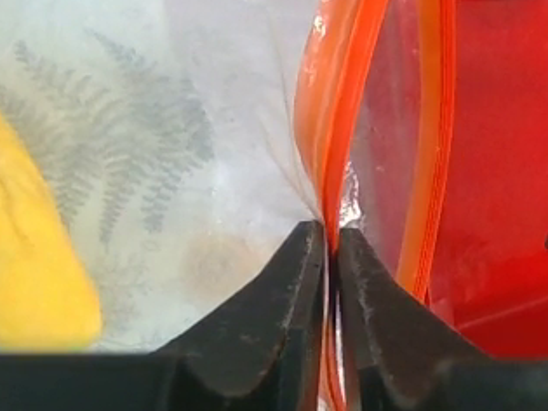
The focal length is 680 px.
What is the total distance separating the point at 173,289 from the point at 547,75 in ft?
0.81

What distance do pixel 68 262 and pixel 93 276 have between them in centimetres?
5.1

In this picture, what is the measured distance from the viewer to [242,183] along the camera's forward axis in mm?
344

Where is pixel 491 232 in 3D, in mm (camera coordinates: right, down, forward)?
(128, 16, 395)

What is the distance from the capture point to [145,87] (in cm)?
32.0

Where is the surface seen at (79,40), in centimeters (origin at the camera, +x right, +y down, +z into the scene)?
(-8.6, -7.3, 30.7)

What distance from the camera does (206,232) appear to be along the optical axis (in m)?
0.34

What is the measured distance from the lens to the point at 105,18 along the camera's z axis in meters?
0.31

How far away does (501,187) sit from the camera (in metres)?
0.39

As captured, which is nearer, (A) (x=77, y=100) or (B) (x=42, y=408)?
(B) (x=42, y=408)

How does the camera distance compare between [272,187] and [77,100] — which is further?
[272,187]

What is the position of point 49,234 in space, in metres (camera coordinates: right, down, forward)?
(-0.086, 0.011, 0.272)

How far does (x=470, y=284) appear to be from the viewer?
15.59 inches

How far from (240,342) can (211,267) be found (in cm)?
26.4

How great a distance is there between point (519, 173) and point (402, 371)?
35.0 cm

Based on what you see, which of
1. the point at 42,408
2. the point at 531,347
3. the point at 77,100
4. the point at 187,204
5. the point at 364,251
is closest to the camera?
the point at 42,408

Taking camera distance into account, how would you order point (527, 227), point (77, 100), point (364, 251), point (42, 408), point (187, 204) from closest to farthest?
point (42, 408) < point (364, 251) < point (77, 100) < point (187, 204) < point (527, 227)

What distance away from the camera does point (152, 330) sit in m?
0.34

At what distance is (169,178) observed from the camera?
0.33m

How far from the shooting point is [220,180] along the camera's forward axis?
1.114ft

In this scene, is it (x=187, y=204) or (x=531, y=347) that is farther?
(x=531, y=347)

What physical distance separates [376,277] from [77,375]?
0.261 ft
